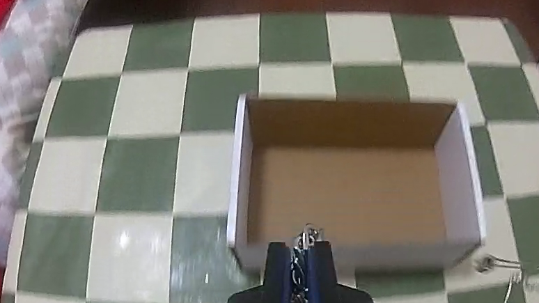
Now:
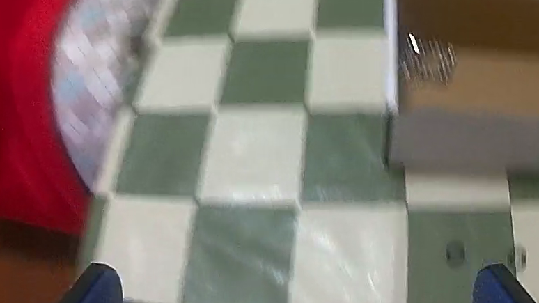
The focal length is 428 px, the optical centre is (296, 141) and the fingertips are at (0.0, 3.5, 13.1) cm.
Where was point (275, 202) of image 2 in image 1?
[148, 302]
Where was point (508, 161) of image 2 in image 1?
[356, 265]
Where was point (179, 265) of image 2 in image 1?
out of view
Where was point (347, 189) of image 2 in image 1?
[207, 291]
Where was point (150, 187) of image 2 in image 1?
[45, 286]
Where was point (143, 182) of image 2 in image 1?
[39, 280]
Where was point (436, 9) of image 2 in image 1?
[290, 121]
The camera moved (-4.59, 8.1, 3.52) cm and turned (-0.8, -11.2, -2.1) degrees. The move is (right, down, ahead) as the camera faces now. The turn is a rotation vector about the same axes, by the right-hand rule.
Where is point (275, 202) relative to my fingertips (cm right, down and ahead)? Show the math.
In image 1: (148, 302)
Lens distortion: too large to triangulate
Depth ≈ 30.0 cm
Right of the camera = (x − centre x) × depth / focal length = (275 − 296) × 30.0 / 428 = -1.5 cm
Down from the camera = (y − centre y) × depth / focal length = (202 − 141) × 30.0 / 428 = 4.3 cm
Offset = (right, down, depth) − fingertips = (-1.5, 4.3, 30.0) − (0.0, 3.5, 13.1) = (-1.5, 0.8, 16.9) cm
Is that point where the fingertips would close? no
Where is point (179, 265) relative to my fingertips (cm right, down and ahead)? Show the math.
In image 1: out of view, so can't triangulate
Depth ≈ 28.5 cm
Right of the camera ≈ -8.3 cm
Down from the camera ≈ 8.8 cm
Offset = (right, down, depth) − fingertips = (-8.3, 8.8, 28.5) − (0.0, 3.5, 13.1) = (-8.3, 5.3, 15.4) cm
Is that point where the fingertips would close? no
